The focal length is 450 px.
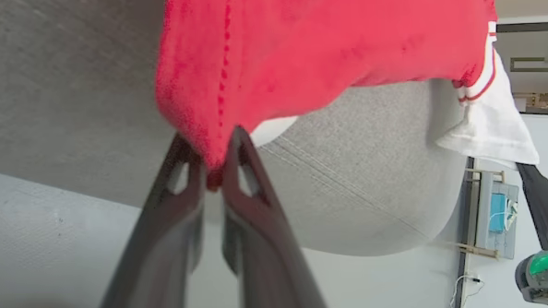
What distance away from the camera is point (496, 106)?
358 millimetres

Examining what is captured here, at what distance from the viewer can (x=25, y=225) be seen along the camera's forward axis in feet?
1.421

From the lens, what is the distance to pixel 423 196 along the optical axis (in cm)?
40.3

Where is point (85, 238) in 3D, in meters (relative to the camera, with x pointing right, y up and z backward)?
(-0.219, -0.100, -0.506)

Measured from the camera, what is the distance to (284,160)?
203 mm

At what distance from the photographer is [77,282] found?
50.5 centimetres

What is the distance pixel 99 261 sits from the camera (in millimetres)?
530

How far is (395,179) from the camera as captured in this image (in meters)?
0.320

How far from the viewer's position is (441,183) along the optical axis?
1.412ft

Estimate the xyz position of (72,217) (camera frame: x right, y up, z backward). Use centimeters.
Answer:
(-22.7, -7.3, -48.7)

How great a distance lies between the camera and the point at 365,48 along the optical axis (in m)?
0.194

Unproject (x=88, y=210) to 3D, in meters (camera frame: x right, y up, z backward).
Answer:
(-0.217, -0.068, -0.507)
